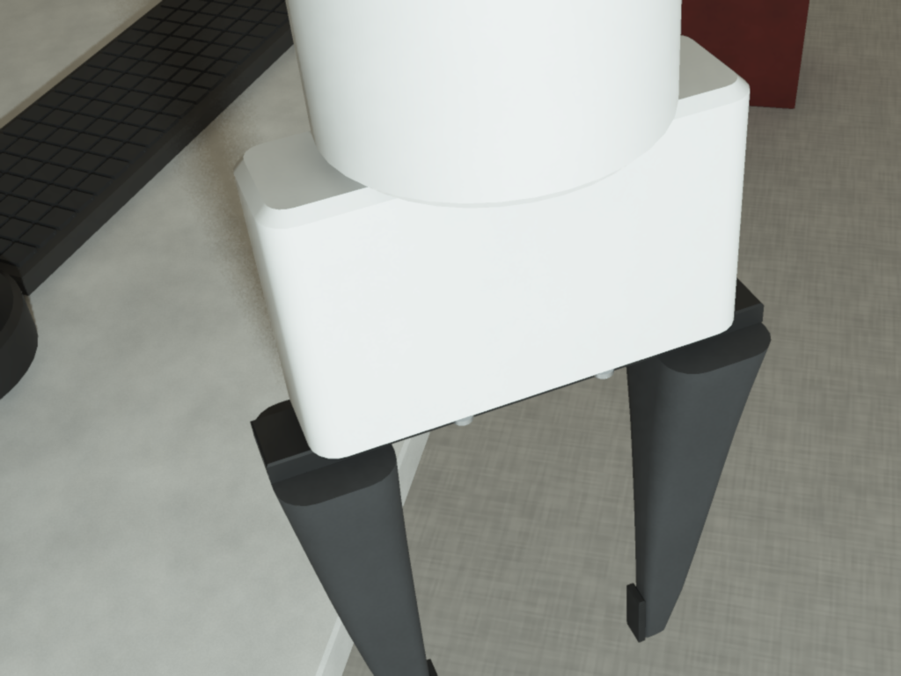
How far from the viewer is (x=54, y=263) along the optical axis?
728 mm

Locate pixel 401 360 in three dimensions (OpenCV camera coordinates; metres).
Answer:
(-0.010, 0.005, 0.240)

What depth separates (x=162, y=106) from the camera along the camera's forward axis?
83.3 centimetres

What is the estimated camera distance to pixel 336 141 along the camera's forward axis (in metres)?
0.211

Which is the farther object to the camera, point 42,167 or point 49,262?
point 42,167

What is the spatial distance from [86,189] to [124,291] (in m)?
0.094

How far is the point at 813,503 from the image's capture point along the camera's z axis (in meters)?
1.333

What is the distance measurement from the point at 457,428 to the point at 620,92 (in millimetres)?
1269

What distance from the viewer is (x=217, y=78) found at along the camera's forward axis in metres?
0.856

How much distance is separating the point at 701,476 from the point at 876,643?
100.0 cm

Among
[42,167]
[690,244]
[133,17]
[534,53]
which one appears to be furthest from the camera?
[133,17]

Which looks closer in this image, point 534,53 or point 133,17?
point 534,53

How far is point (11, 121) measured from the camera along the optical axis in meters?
0.841

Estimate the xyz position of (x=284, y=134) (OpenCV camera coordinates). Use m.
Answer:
(-0.115, -0.141, 0.827)

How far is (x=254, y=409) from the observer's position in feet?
2.073

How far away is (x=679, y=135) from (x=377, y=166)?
0.064m

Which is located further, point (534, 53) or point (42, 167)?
point (42, 167)

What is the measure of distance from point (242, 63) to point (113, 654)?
19.20 inches

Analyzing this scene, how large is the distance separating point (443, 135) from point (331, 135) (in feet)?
0.085

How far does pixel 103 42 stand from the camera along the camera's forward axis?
0.945 meters

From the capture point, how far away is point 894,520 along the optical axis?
1307 millimetres

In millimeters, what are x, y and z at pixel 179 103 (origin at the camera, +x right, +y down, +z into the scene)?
(-190, -164, 835)

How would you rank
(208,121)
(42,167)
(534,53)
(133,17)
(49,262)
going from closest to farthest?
(534,53) → (49,262) → (42,167) → (208,121) → (133,17)
